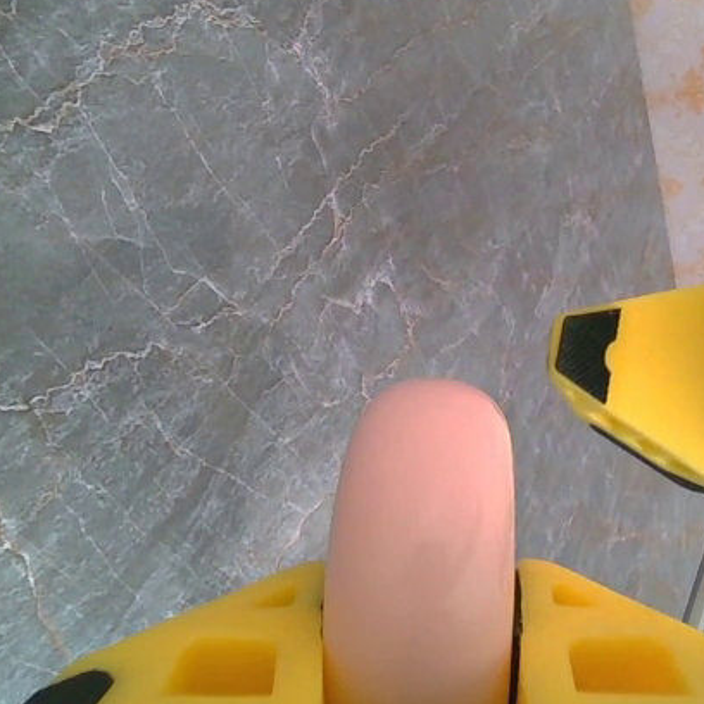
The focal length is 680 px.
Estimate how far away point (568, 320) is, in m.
0.161
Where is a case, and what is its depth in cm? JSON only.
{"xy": [421, 518], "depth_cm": 6.6}
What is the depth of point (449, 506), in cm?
6.7
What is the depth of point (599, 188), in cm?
39.4
